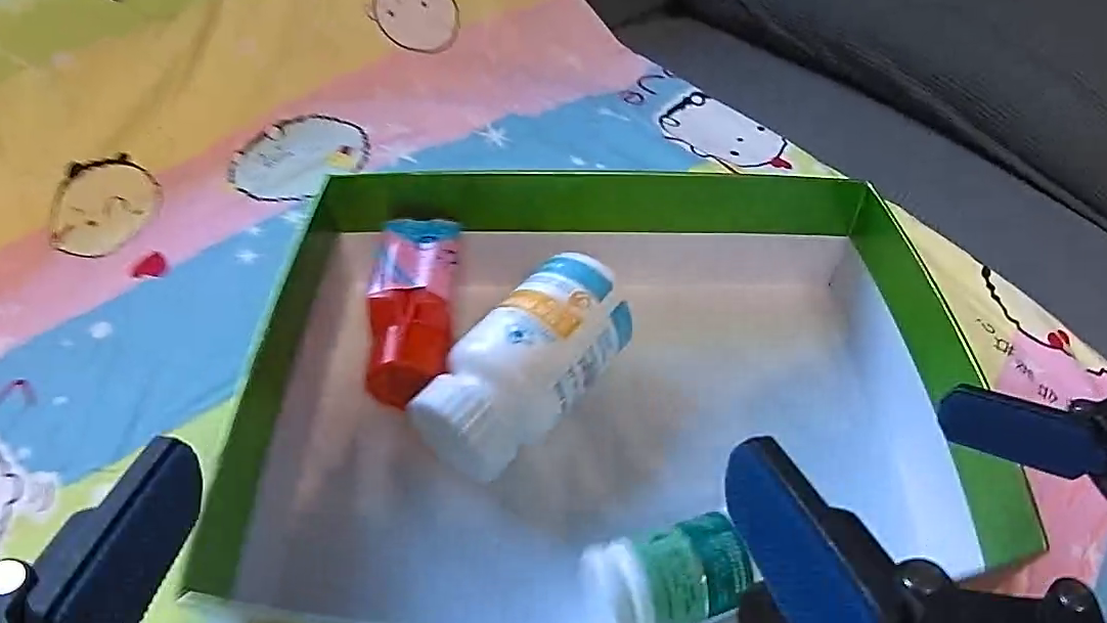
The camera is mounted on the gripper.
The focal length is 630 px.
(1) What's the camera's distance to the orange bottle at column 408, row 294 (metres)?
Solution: 0.259 metres
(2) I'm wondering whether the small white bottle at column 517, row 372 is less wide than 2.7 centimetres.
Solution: No
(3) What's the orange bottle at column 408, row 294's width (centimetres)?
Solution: 3.4 centimetres
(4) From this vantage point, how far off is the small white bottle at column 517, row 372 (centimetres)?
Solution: 23.0 centimetres
